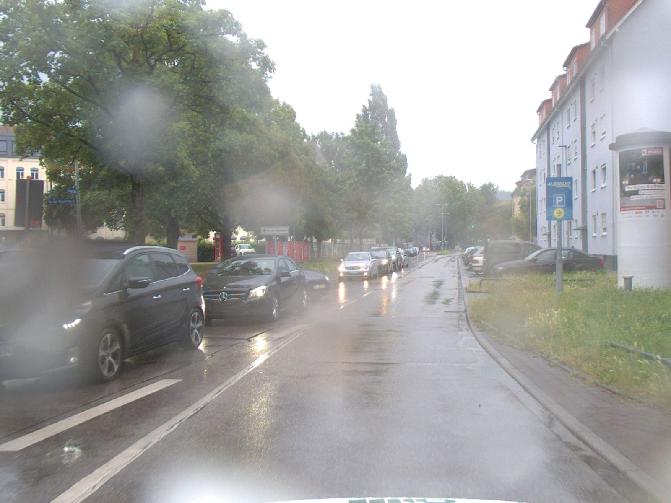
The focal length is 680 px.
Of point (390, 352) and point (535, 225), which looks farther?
point (535, 225)

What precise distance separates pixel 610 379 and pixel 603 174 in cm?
3519

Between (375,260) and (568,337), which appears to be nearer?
(568,337)

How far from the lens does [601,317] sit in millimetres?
10721

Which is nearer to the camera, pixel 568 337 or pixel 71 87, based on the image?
pixel 568 337

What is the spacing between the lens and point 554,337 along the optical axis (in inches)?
396

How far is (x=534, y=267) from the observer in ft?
86.4

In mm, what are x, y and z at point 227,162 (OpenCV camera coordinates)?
(-5149, -4036, 32480)

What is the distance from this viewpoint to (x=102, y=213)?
31.0 meters

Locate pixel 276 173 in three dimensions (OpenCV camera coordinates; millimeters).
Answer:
(-3041, -3825, 34942)

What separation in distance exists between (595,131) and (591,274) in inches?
883

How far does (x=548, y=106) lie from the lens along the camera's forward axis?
65.4 meters

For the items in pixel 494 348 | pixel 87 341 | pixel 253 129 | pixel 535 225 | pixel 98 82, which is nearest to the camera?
pixel 87 341

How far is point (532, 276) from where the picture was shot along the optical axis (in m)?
24.5

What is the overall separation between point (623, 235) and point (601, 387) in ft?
36.1

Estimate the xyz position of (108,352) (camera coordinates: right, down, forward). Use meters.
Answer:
(-2.73, 1.16, 8.30)

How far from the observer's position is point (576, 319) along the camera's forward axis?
397 inches

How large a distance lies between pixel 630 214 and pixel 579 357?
9.15m

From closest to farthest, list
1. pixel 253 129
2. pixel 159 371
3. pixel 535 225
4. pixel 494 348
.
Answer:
1. pixel 159 371
2. pixel 494 348
3. pixel 253 129
4. pixel 535 225

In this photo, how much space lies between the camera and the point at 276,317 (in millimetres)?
14851

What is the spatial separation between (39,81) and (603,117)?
3189cm

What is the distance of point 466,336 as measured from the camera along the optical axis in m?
12.4

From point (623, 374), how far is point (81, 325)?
241 inches
